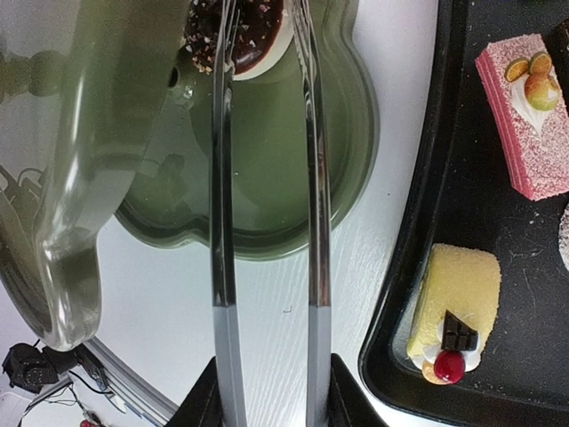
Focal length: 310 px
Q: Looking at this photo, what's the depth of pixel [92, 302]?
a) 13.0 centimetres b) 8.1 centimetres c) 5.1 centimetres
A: b
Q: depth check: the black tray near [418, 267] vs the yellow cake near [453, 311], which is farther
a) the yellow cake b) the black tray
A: b
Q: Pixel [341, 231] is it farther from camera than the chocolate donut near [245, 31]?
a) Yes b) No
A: a
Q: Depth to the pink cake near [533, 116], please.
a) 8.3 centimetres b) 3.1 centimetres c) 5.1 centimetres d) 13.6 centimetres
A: a
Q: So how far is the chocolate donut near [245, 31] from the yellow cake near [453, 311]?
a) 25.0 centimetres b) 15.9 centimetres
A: b
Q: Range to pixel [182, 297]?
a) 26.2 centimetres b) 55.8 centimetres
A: a
